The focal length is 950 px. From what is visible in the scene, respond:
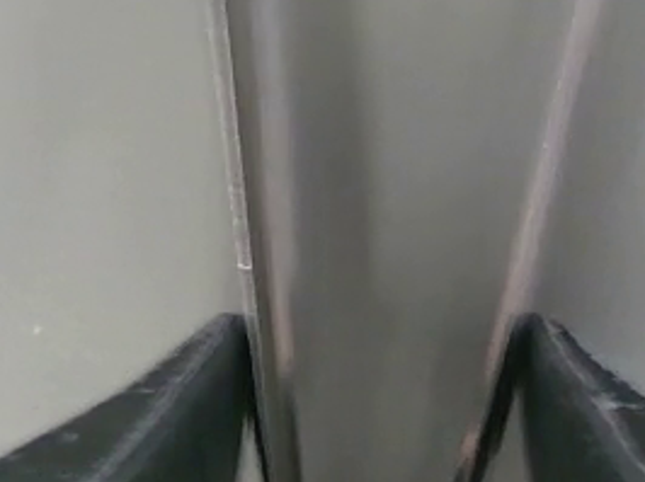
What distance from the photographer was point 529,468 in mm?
138

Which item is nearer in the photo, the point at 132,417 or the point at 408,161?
the point at 132,417

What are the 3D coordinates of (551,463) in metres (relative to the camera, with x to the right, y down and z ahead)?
(0.029, 0.028, 0.117)

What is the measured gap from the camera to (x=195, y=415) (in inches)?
4.29

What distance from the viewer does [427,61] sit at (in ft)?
0.47

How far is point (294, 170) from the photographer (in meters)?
0.15

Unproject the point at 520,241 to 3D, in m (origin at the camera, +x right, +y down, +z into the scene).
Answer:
(0.030, 0.000, 0.144)

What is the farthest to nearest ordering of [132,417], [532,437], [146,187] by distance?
[146,187] > [532,437] > [132,417]

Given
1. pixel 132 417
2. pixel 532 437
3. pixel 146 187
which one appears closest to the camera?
pixel 132 417

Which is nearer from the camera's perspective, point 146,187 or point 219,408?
point 219,408

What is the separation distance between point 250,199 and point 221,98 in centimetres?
1.7

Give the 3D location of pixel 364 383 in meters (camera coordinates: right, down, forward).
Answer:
(0.007, 0.022, 0.150)

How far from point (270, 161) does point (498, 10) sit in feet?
0.14

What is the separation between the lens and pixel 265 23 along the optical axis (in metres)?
0.15

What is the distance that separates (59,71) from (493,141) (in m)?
0.07

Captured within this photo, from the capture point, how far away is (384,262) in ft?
0.48

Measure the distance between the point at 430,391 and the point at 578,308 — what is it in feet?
0.09

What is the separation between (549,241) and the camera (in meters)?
0.14

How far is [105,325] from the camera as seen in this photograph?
15.9 centimetres

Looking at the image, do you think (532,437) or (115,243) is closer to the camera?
(532,437)

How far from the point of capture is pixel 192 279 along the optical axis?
15.6 centimetres

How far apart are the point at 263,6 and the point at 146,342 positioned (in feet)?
0.19
